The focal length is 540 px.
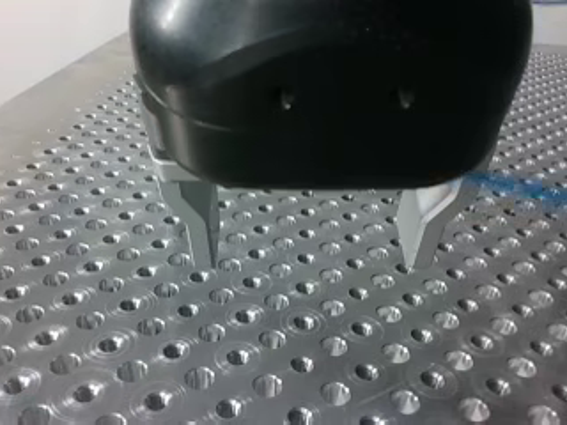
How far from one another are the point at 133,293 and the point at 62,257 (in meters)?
0.037

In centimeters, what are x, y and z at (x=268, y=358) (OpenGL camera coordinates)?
(-0.5, -4.6, -16.7)

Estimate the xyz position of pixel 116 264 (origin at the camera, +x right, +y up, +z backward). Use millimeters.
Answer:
(-64, -20, -204)

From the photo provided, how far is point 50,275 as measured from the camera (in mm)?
196

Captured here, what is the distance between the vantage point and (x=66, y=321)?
0.572ft

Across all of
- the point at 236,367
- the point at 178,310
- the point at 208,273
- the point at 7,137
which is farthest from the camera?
the point at 7,137

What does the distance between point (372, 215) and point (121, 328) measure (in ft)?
0.431

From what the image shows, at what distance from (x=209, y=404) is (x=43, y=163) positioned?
0.183 meters

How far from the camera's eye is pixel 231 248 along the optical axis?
0.724 feet

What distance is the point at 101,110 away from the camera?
0.355 m

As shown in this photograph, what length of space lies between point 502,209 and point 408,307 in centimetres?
10.5

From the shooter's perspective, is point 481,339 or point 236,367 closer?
point 236,367

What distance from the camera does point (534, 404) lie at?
0.160 metres

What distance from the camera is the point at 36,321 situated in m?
0.173

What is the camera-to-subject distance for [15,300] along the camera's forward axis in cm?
18.2

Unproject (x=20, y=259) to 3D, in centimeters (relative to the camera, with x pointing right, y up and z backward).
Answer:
(-9.9, -1.8, -20.2)

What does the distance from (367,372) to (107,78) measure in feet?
1.106

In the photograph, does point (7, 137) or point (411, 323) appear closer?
point (411, 323)

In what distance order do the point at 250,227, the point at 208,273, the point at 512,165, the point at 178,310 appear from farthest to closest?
the point at 512,165
the point at 250,227
the point at 208,273
the point at 178,310

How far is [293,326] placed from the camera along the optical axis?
0.595ft

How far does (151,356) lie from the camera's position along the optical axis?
0.164 metres

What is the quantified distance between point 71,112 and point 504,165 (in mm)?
270

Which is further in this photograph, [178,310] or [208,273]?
[208,273]
